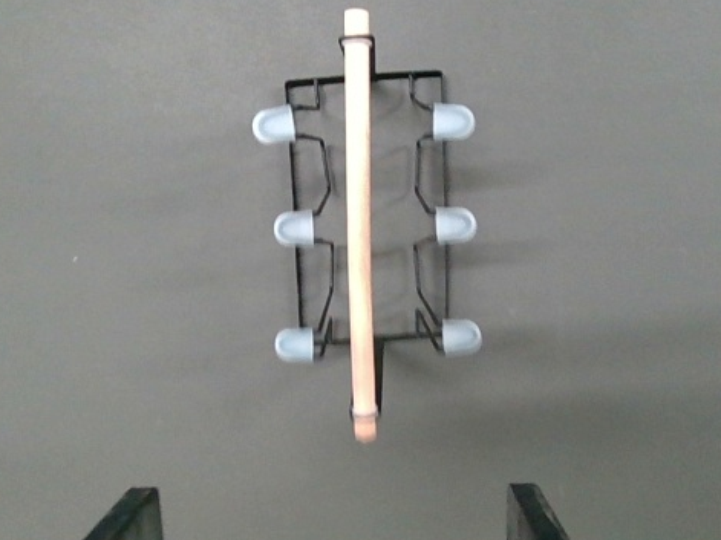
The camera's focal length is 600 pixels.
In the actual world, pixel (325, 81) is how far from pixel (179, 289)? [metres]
Just about 0.221 m.

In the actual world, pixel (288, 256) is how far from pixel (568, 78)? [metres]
Just about 0.280 m.

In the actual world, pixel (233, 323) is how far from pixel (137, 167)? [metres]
Just about 0.158 m.

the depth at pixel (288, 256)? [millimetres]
The camera is 527 mm from pixel (288, 256).

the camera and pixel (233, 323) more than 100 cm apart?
no

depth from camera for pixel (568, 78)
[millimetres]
About 496 mm.

